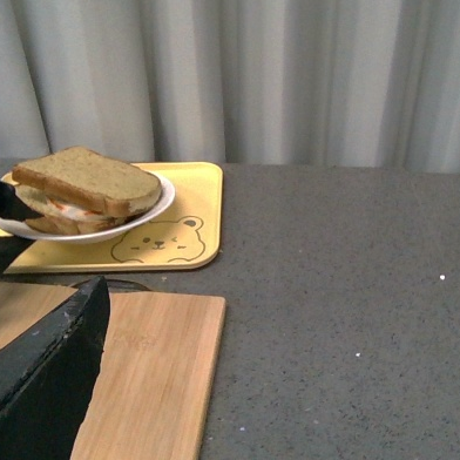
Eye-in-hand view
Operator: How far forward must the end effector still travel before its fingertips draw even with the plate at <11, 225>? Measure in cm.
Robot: It's 30.6 centimeters.
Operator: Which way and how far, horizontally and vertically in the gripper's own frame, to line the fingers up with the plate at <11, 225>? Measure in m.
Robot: It's 0.251 meters left and 0.200 meters down.
